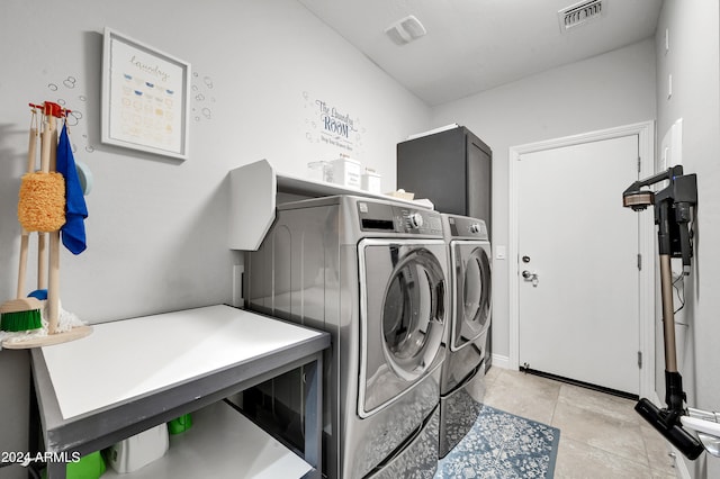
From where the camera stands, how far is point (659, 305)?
2.26m

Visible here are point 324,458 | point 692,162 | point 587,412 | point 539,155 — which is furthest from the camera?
point 539,155

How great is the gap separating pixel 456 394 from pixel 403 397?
0.70 meters

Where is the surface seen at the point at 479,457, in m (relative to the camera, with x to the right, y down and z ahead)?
(0.70, 1.27, 1.73)

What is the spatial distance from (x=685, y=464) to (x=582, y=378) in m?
1.20

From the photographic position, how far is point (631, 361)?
2.44 m

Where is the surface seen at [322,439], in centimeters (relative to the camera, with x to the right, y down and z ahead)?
(-14, 73, 109)

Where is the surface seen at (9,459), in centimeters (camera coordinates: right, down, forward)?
(-115, 72, 98)

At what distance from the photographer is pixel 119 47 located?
3.98 ft

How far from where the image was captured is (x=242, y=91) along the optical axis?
167 cm

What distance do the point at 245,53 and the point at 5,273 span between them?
4.78 feet

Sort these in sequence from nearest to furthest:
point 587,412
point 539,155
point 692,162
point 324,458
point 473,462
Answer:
point 324,458 → point 692,162 → point 473,462 → point 587,412 → point 539,155

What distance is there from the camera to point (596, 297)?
2.59m

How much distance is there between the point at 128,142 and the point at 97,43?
1.27 feet

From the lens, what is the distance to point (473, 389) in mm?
2004

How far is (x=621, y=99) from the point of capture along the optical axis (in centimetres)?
250

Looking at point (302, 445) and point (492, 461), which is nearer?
point (302, 445)

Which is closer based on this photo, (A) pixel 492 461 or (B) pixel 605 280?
(A) pixel 492 461

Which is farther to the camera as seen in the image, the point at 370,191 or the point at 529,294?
the point at 529,294

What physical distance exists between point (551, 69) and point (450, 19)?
1322 millimetres

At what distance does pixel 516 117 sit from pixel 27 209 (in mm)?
3497

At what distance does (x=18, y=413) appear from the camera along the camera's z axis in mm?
1020

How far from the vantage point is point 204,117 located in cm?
151
